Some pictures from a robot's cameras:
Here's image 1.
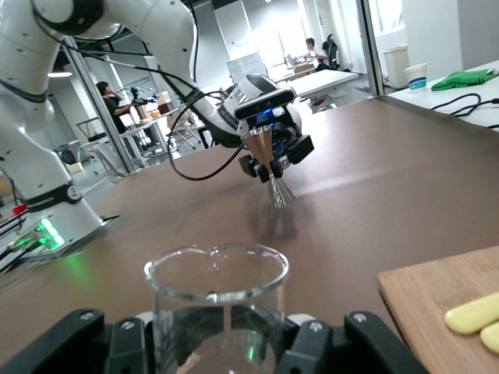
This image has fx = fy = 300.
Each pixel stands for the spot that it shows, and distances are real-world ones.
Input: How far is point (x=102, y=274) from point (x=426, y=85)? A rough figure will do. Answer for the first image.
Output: 121 centimetres.
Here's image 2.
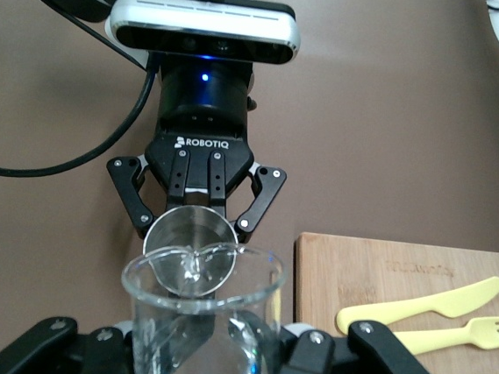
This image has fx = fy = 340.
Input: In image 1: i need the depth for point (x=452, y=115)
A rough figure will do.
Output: 74 centimetres.
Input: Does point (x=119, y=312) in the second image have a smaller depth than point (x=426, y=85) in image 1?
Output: Yep.
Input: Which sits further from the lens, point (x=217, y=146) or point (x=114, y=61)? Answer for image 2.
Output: Point (x=114, y=61).
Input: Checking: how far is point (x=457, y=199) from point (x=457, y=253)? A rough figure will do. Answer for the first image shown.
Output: 12 centimetres.
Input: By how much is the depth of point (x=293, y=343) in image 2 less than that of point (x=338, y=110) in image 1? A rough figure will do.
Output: 111 centimetres.
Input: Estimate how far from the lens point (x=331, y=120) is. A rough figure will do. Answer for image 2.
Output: 44 centimetres.
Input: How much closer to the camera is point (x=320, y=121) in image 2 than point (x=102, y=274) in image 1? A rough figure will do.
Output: 13 centimetres.
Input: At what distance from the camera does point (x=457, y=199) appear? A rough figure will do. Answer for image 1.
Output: 43 centimetres.
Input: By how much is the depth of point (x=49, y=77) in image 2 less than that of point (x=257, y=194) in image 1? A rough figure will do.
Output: 27 centimetres.
